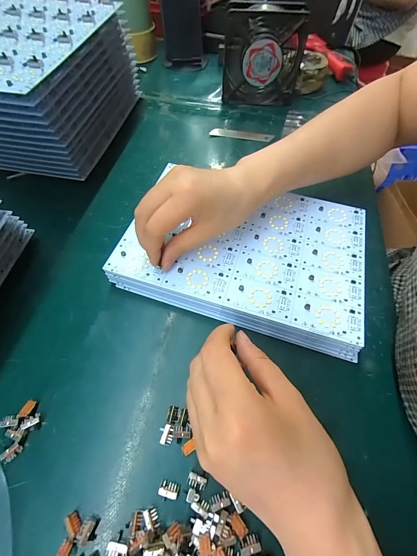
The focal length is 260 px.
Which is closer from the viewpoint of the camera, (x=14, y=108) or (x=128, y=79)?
(x=14, y=108)

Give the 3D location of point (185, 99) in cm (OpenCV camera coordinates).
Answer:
(-4.0, -31.5, 45.9)

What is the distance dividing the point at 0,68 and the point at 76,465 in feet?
1.172

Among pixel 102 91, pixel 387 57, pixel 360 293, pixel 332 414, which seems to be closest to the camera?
pixel 332 414

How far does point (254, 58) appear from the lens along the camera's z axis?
39.9 centimetres

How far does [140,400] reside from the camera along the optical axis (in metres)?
0.217

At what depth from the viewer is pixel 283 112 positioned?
1.458ft

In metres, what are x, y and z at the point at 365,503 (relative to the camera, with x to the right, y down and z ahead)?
(0.110, 0.158, 0.182)

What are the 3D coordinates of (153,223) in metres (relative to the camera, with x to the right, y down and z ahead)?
(-0.044, -0.043, 0.208)

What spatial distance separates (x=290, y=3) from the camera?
1.205 ft

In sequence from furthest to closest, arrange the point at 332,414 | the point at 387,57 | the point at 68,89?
1. the point at 387,57
2. the point at 68,89
3. the point at 332,414

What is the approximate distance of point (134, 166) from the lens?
36.5cm

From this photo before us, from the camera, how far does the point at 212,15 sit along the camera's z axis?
504 mm

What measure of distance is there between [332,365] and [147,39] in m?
0.639

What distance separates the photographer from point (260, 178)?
0.235 metres

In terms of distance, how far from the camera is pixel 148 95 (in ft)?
1.506

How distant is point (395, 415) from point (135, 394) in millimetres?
218

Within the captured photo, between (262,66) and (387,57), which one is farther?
(387,57)

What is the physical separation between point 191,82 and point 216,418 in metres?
0.569

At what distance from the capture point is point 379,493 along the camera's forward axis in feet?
0.616

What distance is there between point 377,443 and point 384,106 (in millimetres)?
314

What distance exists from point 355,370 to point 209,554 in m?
0.172

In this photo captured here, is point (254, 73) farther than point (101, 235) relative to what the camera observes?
Yes
